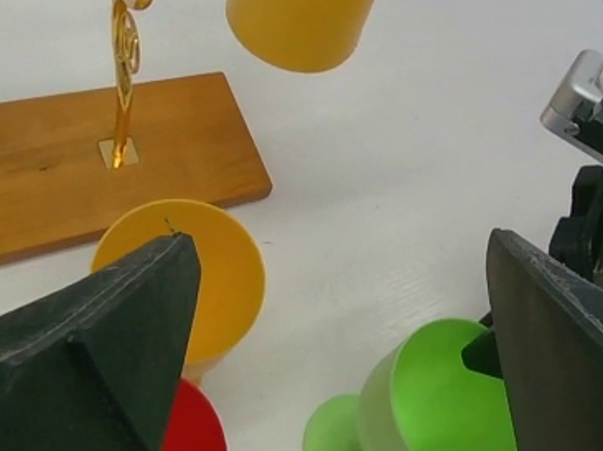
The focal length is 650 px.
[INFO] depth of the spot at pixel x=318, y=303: 0.52 metres
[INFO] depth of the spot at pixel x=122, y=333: 0.11 metres
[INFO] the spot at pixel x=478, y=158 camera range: 0.63 metres
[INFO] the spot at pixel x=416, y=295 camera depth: 0.54 metres
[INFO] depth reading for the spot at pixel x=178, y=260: 0.14 metres
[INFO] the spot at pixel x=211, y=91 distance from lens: 0.55 metres
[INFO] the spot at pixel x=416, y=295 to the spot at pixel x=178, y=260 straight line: 0.43 metres
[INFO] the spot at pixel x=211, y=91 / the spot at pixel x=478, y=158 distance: 0.27 metres
